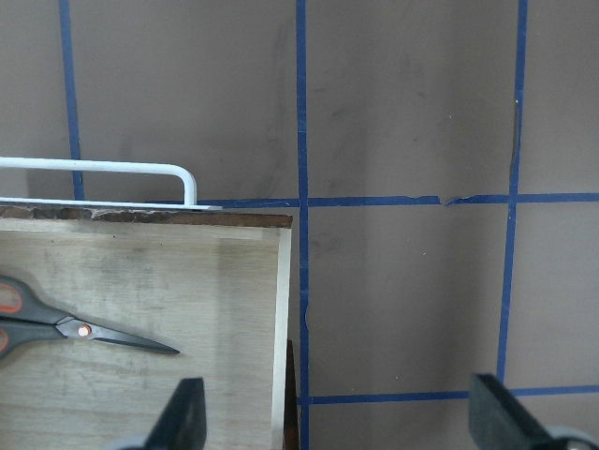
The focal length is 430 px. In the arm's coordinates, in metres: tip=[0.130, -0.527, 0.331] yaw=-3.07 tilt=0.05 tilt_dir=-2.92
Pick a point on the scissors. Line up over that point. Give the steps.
Scissors: at (28, 319)
Where the gripper would land: (300, 249)
Offset right in the image ≈ -0.232 m
Offset up in the image ≈ -0.031 m
Image right, in the arm's axes = (cos(yaw), sin(yaw)) = (cos(-3.07), sin(-3.07)) = (-0.997, -0.072)
Image up, in the arm's axes = (-sin(yaw), cos(yaw)) = (0.072, -0.997)
Move = offset right × image right + offset up × image up = -0.232 × (-0.997, -0.072) + (-0.031) × (0.072, -0.997) = (0.229, 0.048) m
Target = tip + move = (0.130, -0.527) + (0.229, 0.048) = (0.359, -0.479) m
Length of the move = √(0.229² + 0.048²) = 0.234 m
Lined up to begin with (within 0.02 m)? 0.234 ≥ 0.02, so no
